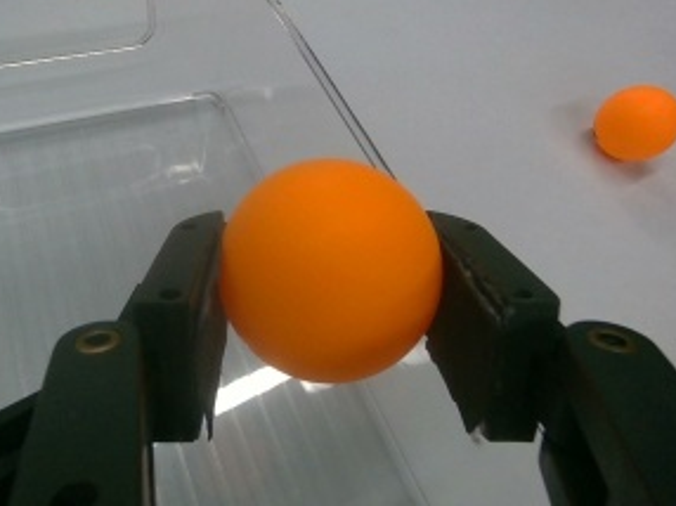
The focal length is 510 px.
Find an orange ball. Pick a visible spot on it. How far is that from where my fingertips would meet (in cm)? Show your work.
Where the fingertips would meet: pixel (318, 256), depth: about 11.4 cm
Orange ball: pixel (641, 117), depth: about 26.2 cm
Ahead = object depth - fingertip depth = 26.2 - 11.4 = 14.8 cm
Right of the fingertips: about 17.9 cm
Down from the fingertips: about -6.2 cm
Total distance = sqrt(ahead^2 + right^2 + down^2) = sqrt(14.8^2 + 17.9^2 + (-6.2)^2) = 24.0 cm
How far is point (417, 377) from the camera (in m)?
0.198
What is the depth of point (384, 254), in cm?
6.8
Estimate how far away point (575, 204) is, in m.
0.265
